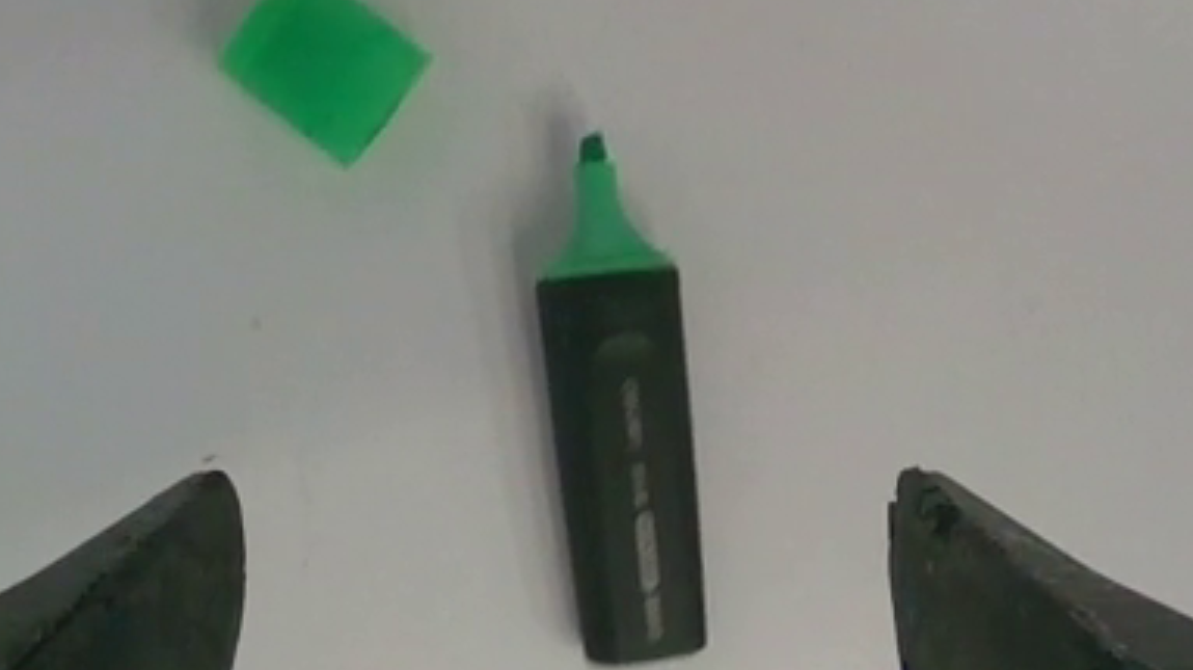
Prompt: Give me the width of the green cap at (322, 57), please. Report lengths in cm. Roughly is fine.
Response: 3

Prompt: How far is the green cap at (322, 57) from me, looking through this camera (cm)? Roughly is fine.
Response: 24

